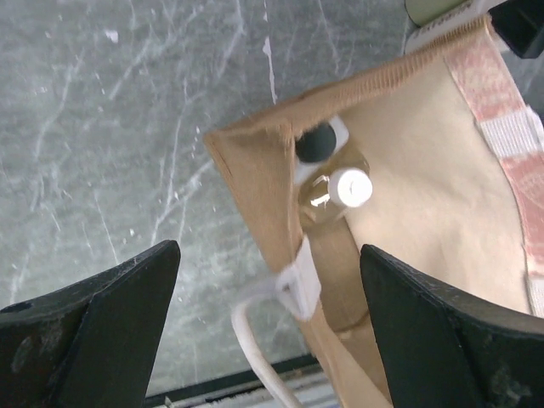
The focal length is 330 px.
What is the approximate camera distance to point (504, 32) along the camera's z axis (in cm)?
31.7

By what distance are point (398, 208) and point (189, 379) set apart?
1.119ft

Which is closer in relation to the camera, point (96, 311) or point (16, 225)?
point (96, 311)

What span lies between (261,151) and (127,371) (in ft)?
0.49

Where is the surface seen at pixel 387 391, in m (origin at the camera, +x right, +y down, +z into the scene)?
(0.122, 0.194, 0.345)

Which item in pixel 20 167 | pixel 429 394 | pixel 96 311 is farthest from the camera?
pixel 20 167

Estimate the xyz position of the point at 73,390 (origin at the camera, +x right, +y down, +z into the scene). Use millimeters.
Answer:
(-40, 37, 66)

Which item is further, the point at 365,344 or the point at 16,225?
the point at 365,344

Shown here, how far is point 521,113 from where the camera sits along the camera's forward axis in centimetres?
22.5

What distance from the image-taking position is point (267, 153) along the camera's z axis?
7.91 inches

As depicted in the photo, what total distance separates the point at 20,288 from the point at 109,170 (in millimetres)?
162

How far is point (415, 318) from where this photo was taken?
0.10 metres

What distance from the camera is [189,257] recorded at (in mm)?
415

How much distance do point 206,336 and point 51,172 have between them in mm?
269

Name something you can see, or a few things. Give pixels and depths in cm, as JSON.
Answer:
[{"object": "bag", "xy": [425, 178], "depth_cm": 32.4}]

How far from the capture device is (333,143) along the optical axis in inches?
10.22

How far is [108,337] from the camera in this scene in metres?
0.07

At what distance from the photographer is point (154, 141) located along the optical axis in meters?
0.39
